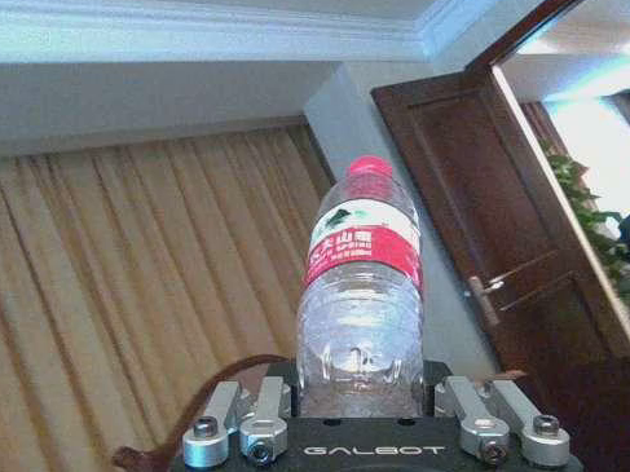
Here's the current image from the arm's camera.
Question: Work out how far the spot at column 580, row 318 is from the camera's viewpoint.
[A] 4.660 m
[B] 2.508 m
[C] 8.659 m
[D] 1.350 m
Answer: B

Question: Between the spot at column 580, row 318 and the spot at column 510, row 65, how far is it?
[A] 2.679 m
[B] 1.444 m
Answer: B

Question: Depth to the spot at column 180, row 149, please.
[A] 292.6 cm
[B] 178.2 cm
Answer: A

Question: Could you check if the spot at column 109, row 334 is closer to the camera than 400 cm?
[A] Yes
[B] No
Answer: A

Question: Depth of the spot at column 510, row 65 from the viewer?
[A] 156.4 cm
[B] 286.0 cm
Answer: B

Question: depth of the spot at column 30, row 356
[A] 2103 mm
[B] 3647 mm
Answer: A

